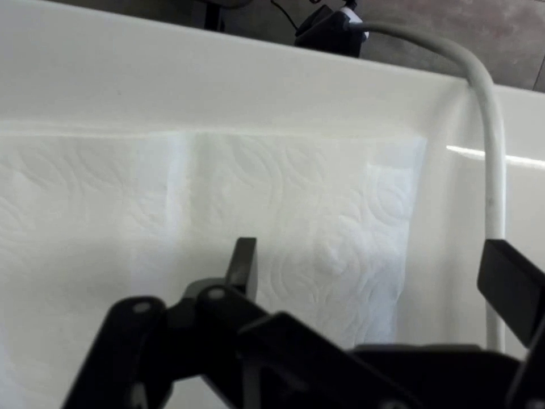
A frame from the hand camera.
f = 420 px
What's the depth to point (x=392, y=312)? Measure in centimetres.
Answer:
26.6
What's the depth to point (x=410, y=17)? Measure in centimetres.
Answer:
100.7
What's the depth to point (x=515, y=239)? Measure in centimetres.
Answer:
26.1
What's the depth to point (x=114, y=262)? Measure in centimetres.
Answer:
23.5
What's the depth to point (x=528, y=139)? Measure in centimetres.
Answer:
23.8
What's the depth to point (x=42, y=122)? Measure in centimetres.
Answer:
20.9
